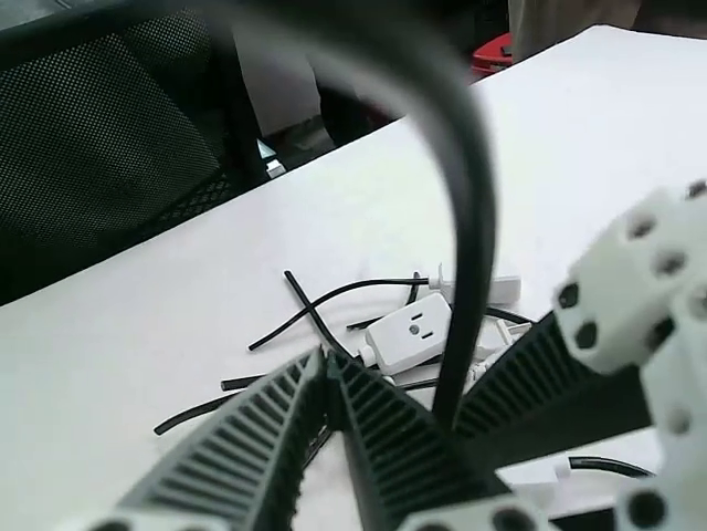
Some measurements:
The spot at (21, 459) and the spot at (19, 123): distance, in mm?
389 mm
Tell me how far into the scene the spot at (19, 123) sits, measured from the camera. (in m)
0.53 m
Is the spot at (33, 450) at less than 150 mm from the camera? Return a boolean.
False
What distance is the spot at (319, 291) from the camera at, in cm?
36 cm
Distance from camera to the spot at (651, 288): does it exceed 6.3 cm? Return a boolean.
True
